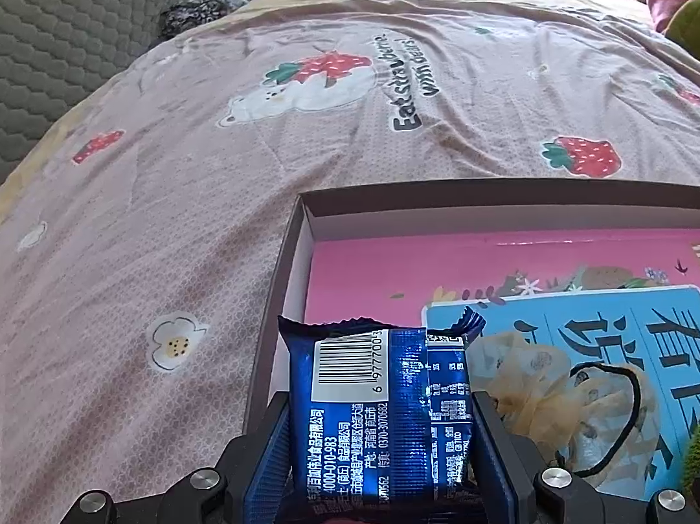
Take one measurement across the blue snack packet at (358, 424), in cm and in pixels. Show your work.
Physical span ≈ 4.9 cm
Edges: (290, 426), (473, 422)
Span in pixels = √((473 − 290)² + (426 − 422)²) = 183 px
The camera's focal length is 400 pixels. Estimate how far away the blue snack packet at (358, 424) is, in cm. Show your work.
Distance from the camera = focal length × physical span / span in pixels = 400 × 4.9 / 183 = 10.7 cm
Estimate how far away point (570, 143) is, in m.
0.281
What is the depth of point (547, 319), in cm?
18.0
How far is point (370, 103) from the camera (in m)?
0.324
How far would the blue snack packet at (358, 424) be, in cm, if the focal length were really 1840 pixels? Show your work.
Distance from the camera = focal length × physical span / span in pixels = 1840 × 4.9 / 183 = 49.3 cm
